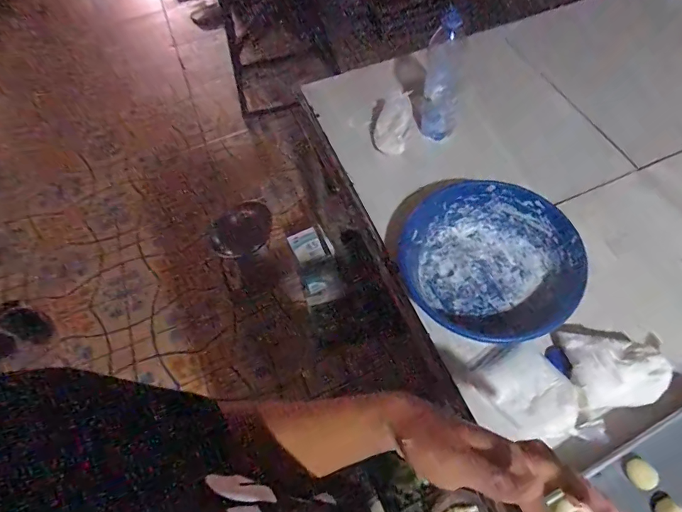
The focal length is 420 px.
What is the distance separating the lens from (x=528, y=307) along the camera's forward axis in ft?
1.943

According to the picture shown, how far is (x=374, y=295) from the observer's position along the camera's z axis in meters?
0.644

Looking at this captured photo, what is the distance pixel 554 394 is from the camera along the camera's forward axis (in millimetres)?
509

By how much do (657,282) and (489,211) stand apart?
296mm

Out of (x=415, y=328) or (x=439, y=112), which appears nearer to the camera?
(x=415, y=328)

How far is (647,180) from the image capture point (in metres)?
0.630

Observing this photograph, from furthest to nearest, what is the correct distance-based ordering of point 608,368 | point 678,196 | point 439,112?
point 439,112
point 678,196
point 608,368

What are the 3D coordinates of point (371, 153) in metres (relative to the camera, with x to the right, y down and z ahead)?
(0.067, -0.217, 0.875)

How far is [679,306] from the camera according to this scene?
616 mm

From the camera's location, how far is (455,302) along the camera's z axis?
0.625 metres

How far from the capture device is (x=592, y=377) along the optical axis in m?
0.516

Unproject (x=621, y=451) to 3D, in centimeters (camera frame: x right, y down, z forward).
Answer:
(33.6, 23.4, 47.0)

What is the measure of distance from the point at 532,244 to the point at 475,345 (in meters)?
0.204

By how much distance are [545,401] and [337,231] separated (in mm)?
359

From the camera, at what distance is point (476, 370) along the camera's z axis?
1.860 feet

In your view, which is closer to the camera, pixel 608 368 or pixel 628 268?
pixel 608 368

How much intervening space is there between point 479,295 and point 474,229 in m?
0.123

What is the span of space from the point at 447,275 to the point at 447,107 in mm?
319

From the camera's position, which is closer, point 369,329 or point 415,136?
point 369,329

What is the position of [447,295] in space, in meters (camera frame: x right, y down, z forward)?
(0.167, 0.062, 0.633)

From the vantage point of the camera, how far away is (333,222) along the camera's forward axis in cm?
59.9

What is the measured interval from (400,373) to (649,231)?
1.535ft

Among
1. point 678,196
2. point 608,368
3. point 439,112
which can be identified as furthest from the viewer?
point 439,112
